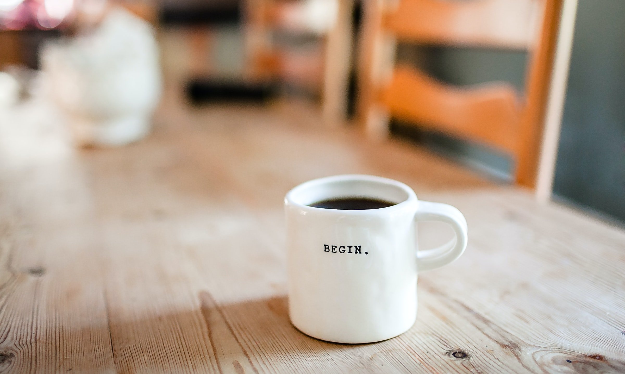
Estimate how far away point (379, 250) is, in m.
0.39
